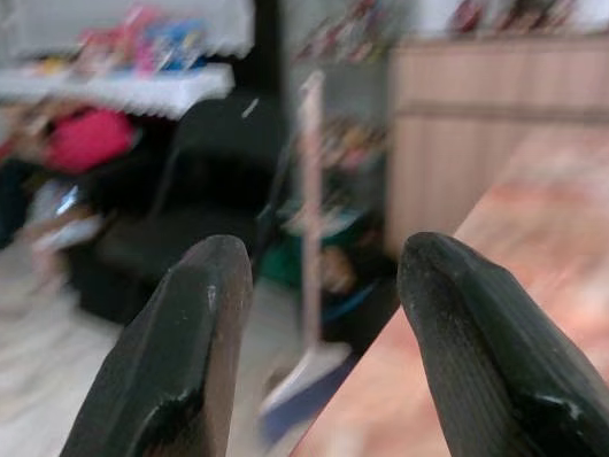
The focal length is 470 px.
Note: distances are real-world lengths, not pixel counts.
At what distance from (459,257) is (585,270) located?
343 mm

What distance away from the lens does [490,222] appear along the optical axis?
0.46 meters

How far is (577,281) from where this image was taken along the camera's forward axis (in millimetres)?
347

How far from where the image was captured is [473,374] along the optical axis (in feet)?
0.23

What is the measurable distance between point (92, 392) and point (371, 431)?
182 millimetres

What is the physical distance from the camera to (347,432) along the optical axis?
21.9 cm

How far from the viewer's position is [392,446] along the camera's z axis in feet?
0.69

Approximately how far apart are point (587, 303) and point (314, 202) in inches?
30.27

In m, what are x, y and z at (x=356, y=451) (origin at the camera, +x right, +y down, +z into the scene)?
(0.023, 0.100, 0.208)

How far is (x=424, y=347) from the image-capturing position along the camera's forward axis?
0.10 m

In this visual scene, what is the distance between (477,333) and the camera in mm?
69

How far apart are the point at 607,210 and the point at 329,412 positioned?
1.396 ft

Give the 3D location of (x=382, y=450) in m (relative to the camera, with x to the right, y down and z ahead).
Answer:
(0.035, 0.099, 0.209)

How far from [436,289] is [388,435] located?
0.16 metres

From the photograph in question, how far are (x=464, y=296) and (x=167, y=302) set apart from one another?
4.6 cm

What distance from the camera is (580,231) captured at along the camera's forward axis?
1.446 ft

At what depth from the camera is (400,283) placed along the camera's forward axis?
0.367 ft

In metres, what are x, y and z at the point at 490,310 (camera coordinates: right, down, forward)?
(0.028, 0.012, 0.070)
